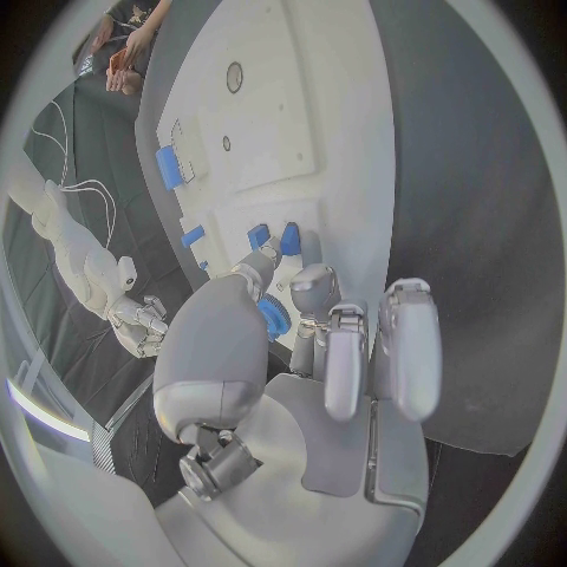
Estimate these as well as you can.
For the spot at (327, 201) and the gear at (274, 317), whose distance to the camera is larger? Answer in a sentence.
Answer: Of the pair the spot at (327, 201) and the gear at (274, 317), the one farther out is the gear at (274, 317).
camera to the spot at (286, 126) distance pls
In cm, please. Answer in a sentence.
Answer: The estimated depth of the spot at (286, 126) from the camera is 9.3 centimeters.
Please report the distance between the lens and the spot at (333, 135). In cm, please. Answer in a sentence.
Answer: The distance between the lens and the spot at (333, 135) is 8.2 centimeters.
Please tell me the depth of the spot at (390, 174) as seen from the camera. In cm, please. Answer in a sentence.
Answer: The distance from the camera to the spot at (390, 174) is 7.4 centimeters.
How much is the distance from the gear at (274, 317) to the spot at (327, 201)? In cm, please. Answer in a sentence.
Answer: The segment joining the gear at (274, 317) and the spot at (327, 201) has a length of 14.1 centimeters.
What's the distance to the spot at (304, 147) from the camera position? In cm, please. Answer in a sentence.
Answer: The spot at (304, 147) appears at a camera distance of 9.5 centimeters.
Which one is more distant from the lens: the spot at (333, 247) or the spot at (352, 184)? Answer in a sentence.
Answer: Seen from the camera, of the spot at (333, 247) and the spot at (352, 184) the further one is the spot at (333, 247).
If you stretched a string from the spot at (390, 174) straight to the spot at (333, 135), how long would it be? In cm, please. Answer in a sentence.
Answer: The actual distance between the spot at (390, 174) and the spot at (333, 135) is close to 4.0 centimeters.
